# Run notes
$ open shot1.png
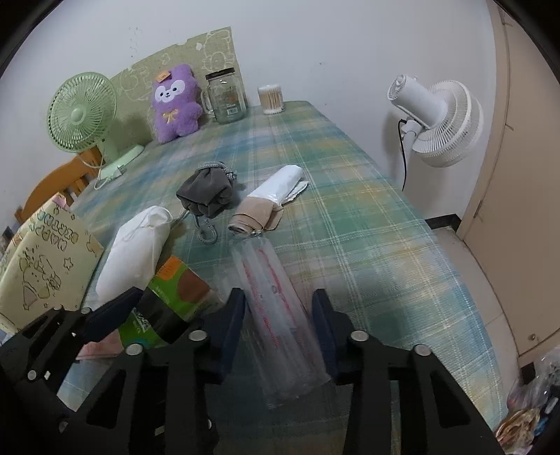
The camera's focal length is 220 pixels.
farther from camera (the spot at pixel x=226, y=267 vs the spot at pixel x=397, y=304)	The spot at pixel x=226, y=267
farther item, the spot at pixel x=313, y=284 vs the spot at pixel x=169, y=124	The spot at pixel x=169, y=124
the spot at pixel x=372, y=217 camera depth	0.17 meters
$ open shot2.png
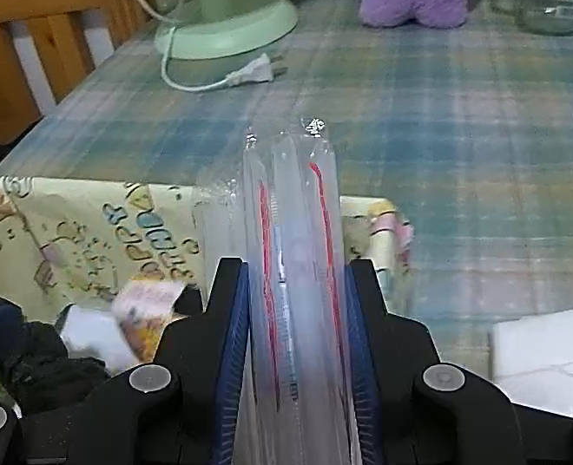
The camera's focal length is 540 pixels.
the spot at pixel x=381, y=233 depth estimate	0.18 meters
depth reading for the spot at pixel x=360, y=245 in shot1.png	0.15 meters
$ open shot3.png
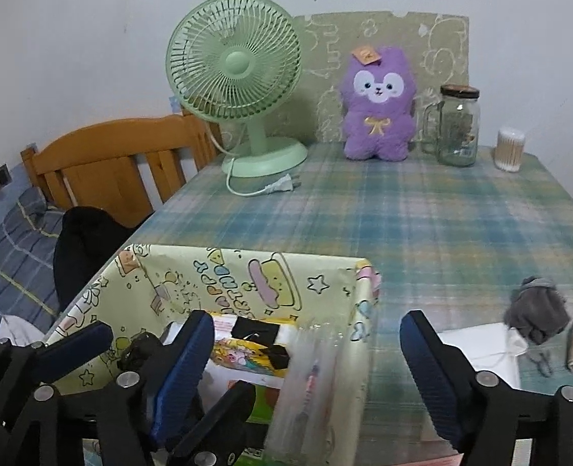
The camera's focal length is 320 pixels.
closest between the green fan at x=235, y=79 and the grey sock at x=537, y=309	The grey sock
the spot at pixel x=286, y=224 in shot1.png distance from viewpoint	0.18 meters
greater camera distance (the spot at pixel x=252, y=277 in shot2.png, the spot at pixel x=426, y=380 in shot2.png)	The spot at pixel x=252, y=277 in shot2.png
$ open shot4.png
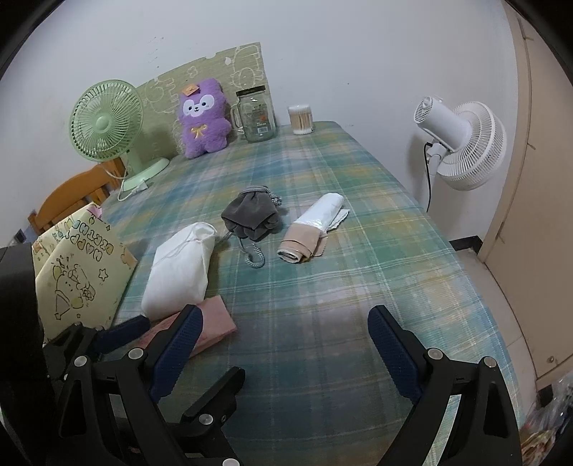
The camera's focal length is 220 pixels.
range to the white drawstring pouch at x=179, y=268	0.17 meters
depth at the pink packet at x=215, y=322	0.15 meters
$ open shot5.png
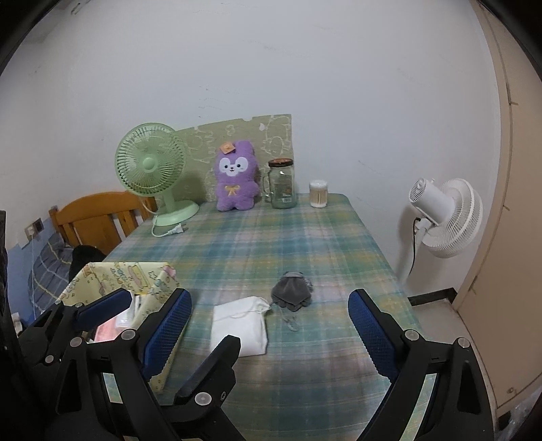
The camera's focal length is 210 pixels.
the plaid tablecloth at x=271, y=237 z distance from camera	0.48 meters
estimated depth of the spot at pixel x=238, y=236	0.50 meters
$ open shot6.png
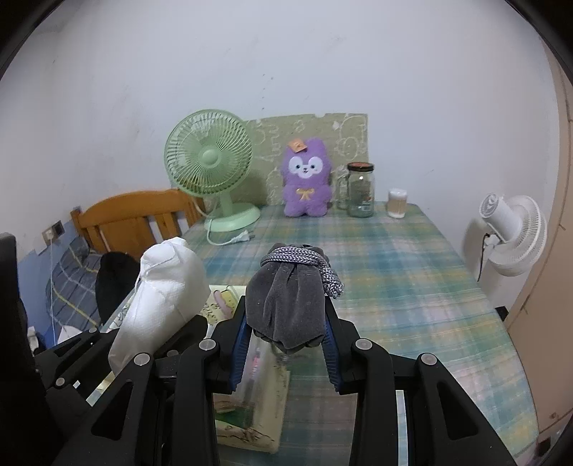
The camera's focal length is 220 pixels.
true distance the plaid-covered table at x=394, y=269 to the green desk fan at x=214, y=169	0.43 meters
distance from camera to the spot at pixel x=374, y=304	0.31 meters
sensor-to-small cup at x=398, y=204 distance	0.53 meters
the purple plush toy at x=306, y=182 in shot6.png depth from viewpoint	0.56 meters
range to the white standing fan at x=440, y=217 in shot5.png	0.50 meters
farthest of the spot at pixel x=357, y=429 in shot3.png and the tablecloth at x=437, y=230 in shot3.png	The tablecloth at x=437, y=230 in shot3.png
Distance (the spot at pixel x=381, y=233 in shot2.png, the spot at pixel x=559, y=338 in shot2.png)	0.11 meters
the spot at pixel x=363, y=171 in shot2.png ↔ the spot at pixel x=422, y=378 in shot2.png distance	0.30 meters
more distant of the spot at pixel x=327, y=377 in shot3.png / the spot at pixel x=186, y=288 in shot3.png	The spot at pixel x=186, y=288 in shot3.png
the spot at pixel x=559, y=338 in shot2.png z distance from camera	0.22 meters
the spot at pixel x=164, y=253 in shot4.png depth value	0.20 meters
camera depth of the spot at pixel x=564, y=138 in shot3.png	0.47 meters
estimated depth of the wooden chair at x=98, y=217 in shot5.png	0.78 meters
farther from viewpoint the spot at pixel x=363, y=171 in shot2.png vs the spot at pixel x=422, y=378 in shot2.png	The spot at pixel x=363, y=171 in shot2.png
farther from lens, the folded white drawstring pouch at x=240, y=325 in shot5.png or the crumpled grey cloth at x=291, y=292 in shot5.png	The crumpled grey cloth
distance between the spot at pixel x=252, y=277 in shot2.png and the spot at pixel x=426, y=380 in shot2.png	0.05 meters
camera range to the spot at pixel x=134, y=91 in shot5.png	0.53 meters
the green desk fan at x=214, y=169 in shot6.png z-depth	0.47 meters
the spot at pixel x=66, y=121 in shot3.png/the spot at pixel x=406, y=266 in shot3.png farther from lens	The spot at pixel x=66, y=121 in shot3.png
